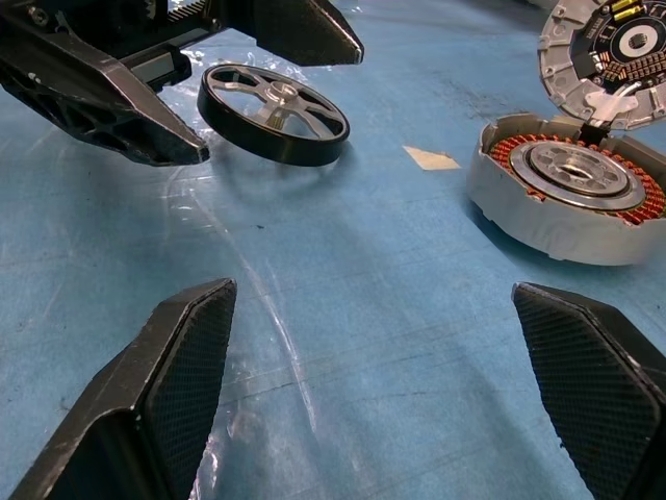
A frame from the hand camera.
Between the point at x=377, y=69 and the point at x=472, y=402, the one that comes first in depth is the point at x=472, y=402.
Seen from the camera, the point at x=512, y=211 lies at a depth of 173mm.
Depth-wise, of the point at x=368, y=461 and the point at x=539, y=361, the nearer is the point at x=539, y=361.
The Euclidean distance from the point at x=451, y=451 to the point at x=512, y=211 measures 103mm.
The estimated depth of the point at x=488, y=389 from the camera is 132mm.
